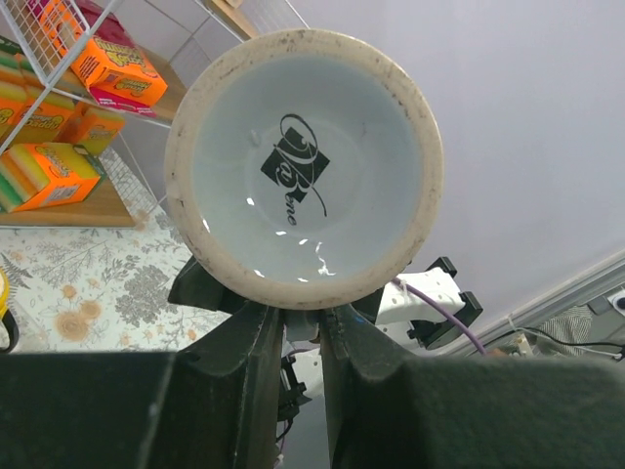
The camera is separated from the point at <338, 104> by 3 inches.
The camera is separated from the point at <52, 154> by 22 inches.
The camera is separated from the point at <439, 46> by 28 inches.
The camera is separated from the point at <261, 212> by 4 inches.
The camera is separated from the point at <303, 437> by 30 inches.
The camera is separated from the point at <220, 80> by 3 inches.
